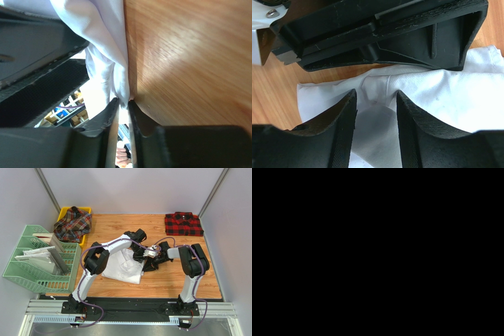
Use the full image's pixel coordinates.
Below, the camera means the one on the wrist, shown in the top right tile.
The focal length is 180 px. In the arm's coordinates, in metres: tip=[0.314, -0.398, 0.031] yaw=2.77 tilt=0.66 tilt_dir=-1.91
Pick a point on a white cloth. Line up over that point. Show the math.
White cloth: at (468, 95)
Where the gripper would land: (376, 95)
Gap right in the image ≈ 0.075 m
Gap up in the image ≈ 0.001 m
Image right, in the arm's axes = (cos(yaw), sin(yaw)) = (cos(2.77), sin(2.77)) = (-0.932, 0.363)
Image up, in the arm's axes = (-sin(yaw), cos(yaw)) = (-0.363, -0.932)
Move = gap right × image right + gap up × image up = 0.075 × (-0.932, 0.363) + 0.001 × (-0.363, -0.932) = (-0.070, 0.026) m
New position = tip + move = (0.314, -0.398) + (-0.070, 0.026) = (0.244, -0.372) m
Distance to move = √((-0.070)² + 0.026²) = 0.075 m
Lined up already (within 0.02 m)? 0.075 ≥ 0.02, so no
